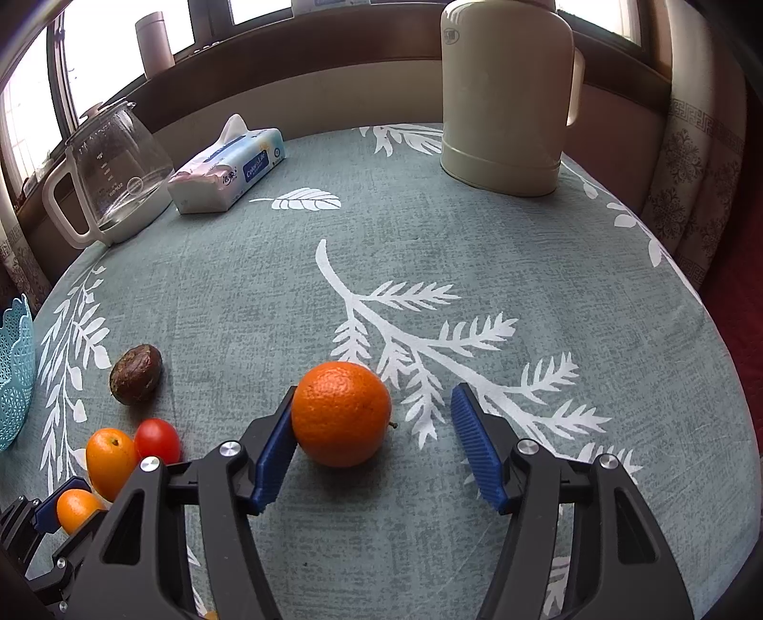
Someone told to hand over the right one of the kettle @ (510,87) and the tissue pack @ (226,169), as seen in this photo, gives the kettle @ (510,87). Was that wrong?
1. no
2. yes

1

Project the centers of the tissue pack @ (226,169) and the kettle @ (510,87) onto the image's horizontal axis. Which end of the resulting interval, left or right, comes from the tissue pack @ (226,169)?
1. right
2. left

2

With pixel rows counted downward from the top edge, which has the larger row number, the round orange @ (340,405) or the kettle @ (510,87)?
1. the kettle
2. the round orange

2

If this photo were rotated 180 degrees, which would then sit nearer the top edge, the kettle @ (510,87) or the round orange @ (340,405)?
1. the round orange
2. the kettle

1

